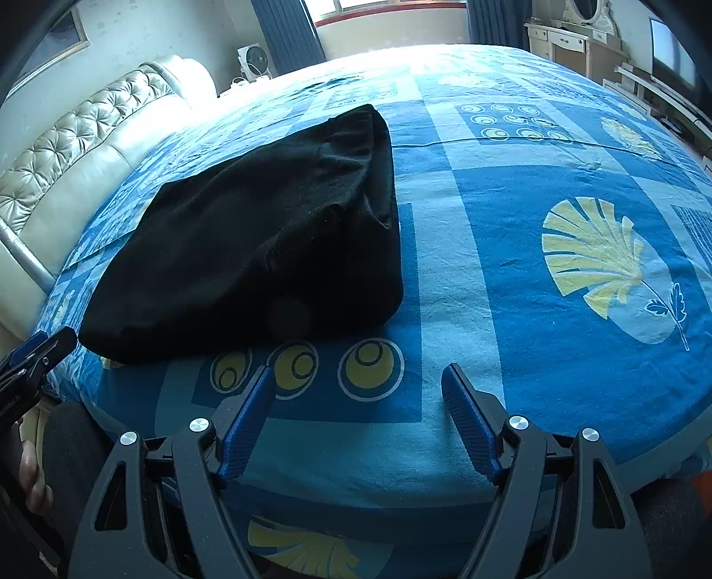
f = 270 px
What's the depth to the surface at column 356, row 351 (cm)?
14.3

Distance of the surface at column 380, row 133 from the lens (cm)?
17.0

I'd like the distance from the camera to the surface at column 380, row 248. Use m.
0.118

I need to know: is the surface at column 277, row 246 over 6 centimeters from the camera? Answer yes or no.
yes

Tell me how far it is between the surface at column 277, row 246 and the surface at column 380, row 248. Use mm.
47

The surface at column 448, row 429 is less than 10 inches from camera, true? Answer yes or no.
yes

